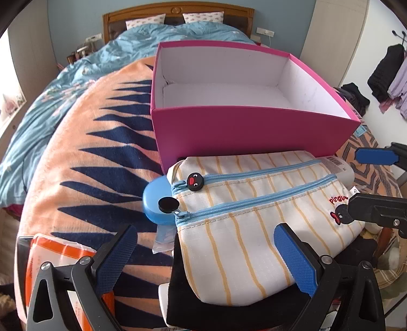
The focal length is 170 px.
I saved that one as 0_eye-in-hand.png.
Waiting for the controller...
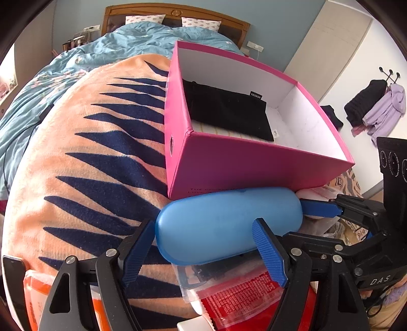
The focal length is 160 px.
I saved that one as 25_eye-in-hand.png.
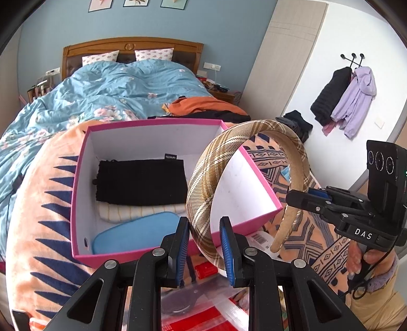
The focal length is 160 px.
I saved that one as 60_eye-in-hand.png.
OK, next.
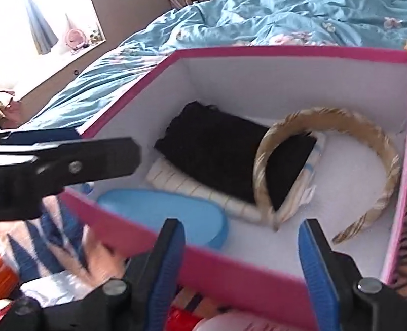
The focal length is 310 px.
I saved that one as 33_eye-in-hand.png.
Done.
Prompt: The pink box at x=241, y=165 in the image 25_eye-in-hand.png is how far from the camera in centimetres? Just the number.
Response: 12.3

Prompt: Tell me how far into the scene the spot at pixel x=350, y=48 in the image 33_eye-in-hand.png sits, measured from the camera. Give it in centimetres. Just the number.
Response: 26.0

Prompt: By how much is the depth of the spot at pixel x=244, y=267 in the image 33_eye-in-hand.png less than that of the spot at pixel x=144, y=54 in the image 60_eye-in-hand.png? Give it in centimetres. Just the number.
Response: 121.5

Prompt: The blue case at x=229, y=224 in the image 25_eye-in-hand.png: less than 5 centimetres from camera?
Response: no

